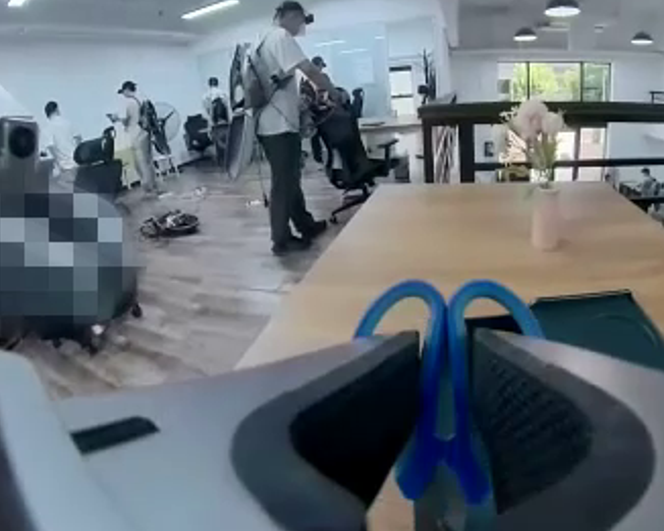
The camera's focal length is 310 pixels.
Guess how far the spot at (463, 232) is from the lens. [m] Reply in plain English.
Looking through the camera, the spot at (463, 232) is about 0.65 m away.
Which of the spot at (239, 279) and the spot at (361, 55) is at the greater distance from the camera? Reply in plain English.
Of the spot at (239, 279) and the spot at (361, 55), the more remote from the camera is the spot at (361, 55).
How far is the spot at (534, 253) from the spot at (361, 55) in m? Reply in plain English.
distance from the spot at (534, 253) to the spot at (361, 55) is roughly 5.40 m
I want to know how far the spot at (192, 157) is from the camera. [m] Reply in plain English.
Seen from the camera, the spot at (192, 157) lies at a depth of 6.64 m.
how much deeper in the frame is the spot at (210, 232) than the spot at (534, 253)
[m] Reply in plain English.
Relative to the camera, the spot at (210, 232) is deeper than the spot at (534, 253) by 2.58 m.
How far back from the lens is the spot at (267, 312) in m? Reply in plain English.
The spot at (267, 312) sits 1.89 m from the camera.
